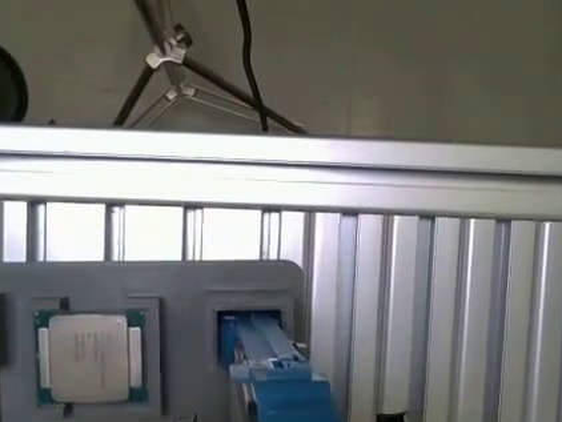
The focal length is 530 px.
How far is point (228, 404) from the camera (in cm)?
26.2
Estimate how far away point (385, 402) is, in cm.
27.6
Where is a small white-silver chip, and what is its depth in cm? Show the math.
Location: (89, 345)
Endpoints: (88, 314), (88, 402)
Size in pixels = 402 - 314 = 88 px
Physical size ~ 4.2 cm
Distance from the camera = focal length * physical size / size in pixels = 530 * 4.2 / 88 = 25.3 cm
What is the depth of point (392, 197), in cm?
27.4
